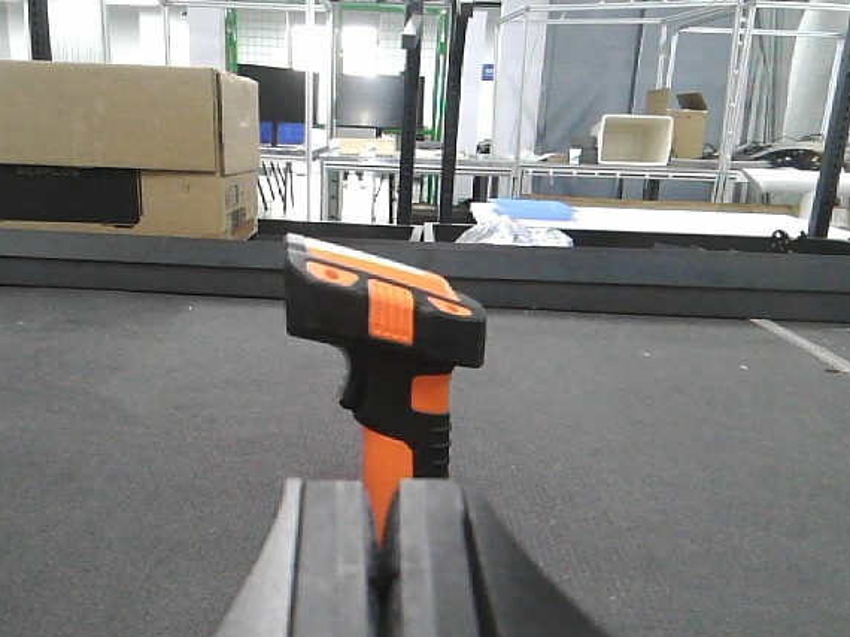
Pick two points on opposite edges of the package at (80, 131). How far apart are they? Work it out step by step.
Actual span ≈ 21.7 cm
Edge pixels: (76, 230), (83, 64)
Span in pixels = √((83 - 76)² + (230 - 64)²) = 166 px
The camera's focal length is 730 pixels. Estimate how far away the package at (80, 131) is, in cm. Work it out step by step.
Depth = focal length × actual span / span in pixels = 730 × 21.7 / 166 = 95.4 cm
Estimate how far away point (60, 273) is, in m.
1.006
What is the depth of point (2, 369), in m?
0.704
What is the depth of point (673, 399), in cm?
67.6
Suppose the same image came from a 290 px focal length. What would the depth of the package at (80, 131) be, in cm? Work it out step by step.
Depth = focal length × actual span / span in pixels = 290 × 21.7 / 166 = 37.9 cm
